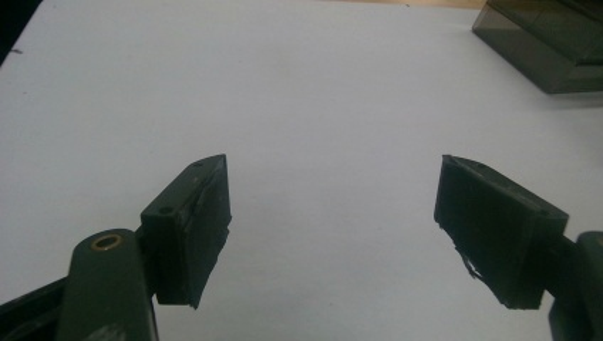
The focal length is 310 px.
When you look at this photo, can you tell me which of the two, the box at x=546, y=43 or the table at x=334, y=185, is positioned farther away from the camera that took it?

Of the box at x=546, y=43 and the table at x=334, y=185, the more distant from the viewpoint is the box.

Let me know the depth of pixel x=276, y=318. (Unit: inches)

Measured from the camera, pixel x=276, y=318 is 5.2 inches away.

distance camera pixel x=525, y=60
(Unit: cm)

The estimated depth of pixel x=525, y=60 from the camera is 32.1 centimetres.

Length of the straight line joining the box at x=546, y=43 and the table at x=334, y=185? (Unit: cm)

The real-world distance between the box at x=546, y=43 and the table at x=334, y=185 is approximately 28.1 centimetres.

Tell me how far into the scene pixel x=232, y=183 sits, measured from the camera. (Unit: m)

The depth of pixel x=232, y=183 is 0.175 metres.

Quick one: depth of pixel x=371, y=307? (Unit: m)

The z-distance from the camera to pixel x=371, y=307 is 0.142 metres.

